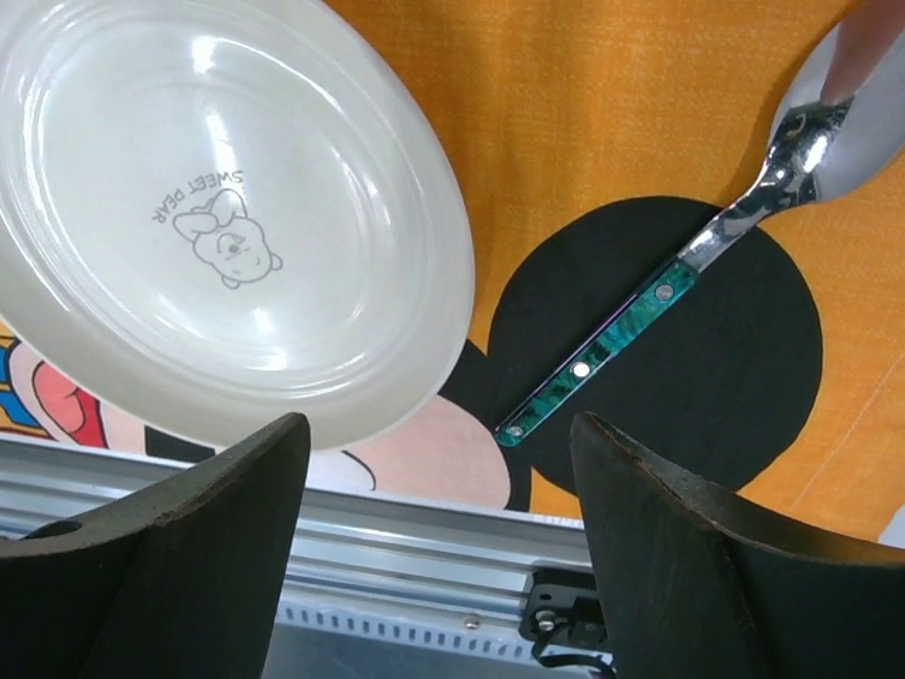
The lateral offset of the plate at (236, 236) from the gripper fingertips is 0.079 metres left.
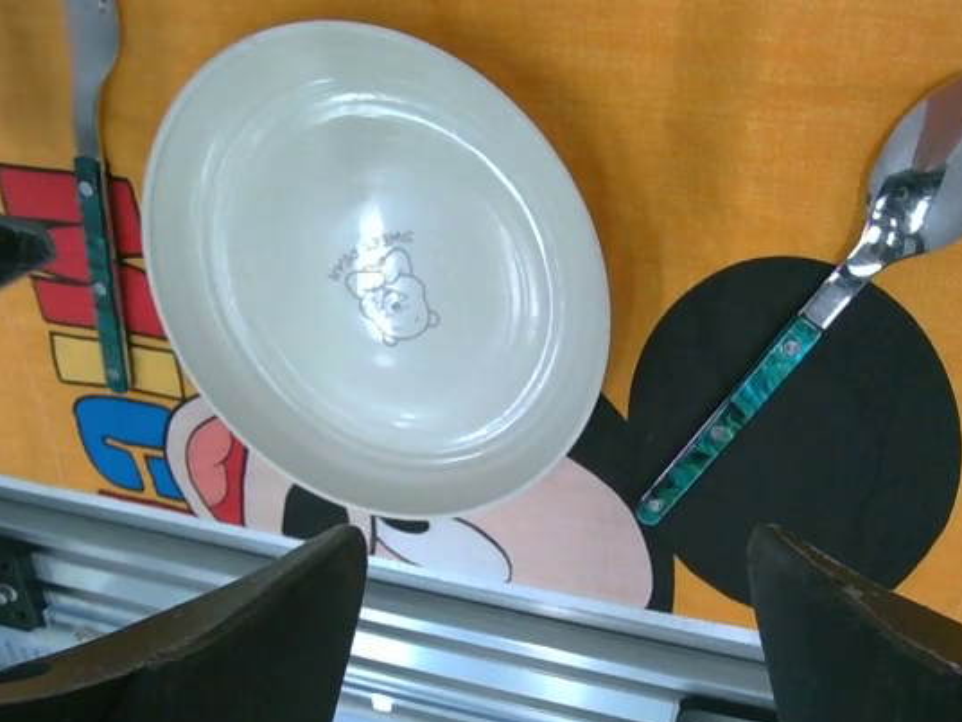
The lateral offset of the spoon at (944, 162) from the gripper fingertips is 0.128 metres right.
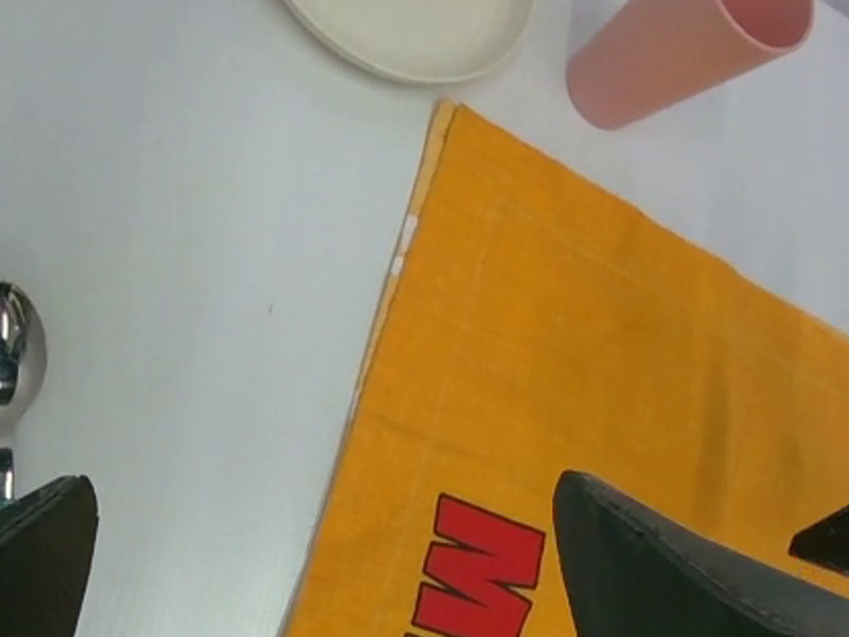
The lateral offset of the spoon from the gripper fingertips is 0.144 metres left.
